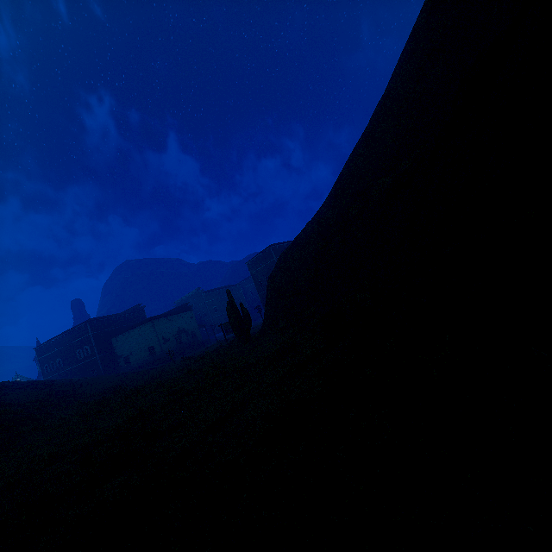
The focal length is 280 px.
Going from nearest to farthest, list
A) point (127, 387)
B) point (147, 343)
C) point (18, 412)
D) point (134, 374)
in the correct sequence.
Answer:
point (18, 412) → point (127, 387) → point (134, 374) → point (147, 343)

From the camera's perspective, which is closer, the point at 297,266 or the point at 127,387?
the point at 297,266

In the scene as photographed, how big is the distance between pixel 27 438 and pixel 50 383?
74.9 ft

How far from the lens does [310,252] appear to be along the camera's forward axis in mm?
17016

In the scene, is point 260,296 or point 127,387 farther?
point 260,296

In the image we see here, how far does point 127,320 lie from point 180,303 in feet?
64.8

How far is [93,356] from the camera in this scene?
46.3 m

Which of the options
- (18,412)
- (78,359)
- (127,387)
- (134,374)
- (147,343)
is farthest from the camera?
(78,359)

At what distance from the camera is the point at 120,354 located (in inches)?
1848

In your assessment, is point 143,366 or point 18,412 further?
point 143,366

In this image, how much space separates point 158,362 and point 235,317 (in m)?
31.8

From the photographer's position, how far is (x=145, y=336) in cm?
4472

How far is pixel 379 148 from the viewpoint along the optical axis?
583 inches

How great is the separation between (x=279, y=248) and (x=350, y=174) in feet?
93.6

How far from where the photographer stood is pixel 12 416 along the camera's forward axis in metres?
14.6

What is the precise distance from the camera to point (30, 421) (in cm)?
1441

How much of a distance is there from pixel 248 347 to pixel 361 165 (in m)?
12.6

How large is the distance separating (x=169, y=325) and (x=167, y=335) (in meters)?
1.76

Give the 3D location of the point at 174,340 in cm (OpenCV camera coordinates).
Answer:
(-1712, 1085, 4662)

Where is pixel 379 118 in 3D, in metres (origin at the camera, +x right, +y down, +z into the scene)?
(5.63, -8.52, 14.95)

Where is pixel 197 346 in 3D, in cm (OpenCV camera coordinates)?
(-1312, 1181, 4638)

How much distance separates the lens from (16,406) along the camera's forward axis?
18.8 metres

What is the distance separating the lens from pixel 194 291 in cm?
6725
